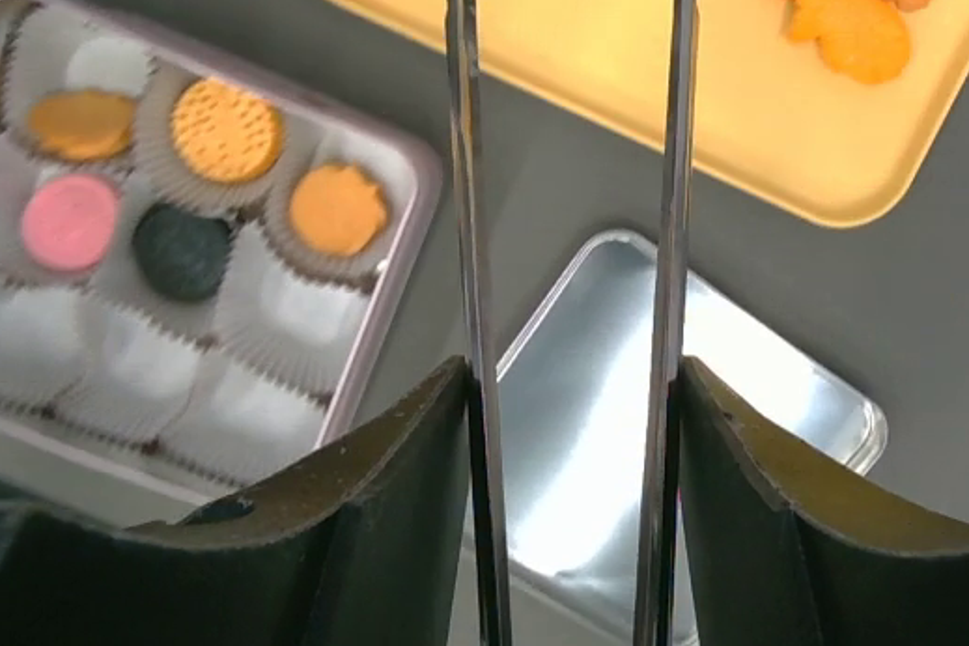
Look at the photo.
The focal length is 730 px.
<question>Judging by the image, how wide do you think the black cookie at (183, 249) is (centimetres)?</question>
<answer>~4.1 cm</answer>
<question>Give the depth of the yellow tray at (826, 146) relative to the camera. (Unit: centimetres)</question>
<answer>~35.0 cm</answer>
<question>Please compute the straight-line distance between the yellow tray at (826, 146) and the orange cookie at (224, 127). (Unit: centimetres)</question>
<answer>~27.9 cm</answer>
